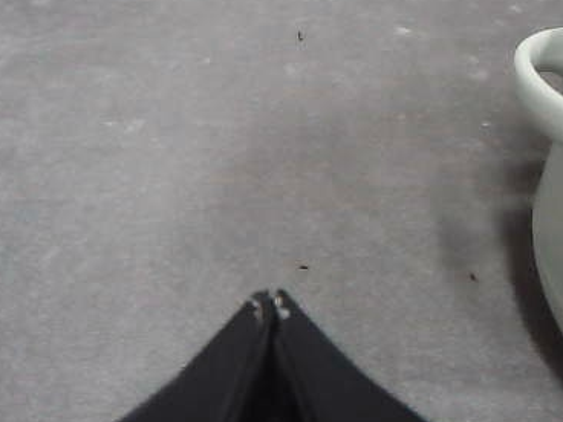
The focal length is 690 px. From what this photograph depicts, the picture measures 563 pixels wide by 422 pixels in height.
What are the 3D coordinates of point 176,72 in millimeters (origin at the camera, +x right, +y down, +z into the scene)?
(-70, -92, 456)

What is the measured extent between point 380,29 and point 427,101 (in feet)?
0.36

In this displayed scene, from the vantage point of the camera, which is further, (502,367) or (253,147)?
(253,147)

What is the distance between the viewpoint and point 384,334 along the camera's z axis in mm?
279

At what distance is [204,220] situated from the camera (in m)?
0.33

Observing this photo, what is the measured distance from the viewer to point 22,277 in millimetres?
303

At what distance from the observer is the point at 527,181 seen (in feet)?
1.18

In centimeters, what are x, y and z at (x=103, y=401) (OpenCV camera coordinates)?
(-6.4, 6.8, 25.4)

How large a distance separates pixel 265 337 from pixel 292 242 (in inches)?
8.37

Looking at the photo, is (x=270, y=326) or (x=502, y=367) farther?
(x=502, y=367)

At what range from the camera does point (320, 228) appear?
1.084ft

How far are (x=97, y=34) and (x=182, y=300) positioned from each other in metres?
0.29

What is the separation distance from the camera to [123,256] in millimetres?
314

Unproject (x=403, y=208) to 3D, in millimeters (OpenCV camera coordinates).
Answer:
(60, -1, 342)

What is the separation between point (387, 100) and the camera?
427mm

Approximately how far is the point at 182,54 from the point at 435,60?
6.84 inches

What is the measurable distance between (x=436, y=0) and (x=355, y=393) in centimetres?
51.4

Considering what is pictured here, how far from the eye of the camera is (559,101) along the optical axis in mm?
184

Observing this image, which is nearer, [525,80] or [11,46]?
[525,80]

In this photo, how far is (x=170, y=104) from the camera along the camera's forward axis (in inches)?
16.63

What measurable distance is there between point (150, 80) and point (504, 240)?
9.70 inches

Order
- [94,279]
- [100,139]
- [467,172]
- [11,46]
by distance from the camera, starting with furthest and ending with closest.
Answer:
[11,46], [100,139], [467,172], [94,279]

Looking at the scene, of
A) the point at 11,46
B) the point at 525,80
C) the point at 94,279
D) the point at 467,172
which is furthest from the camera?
the point at 11,46
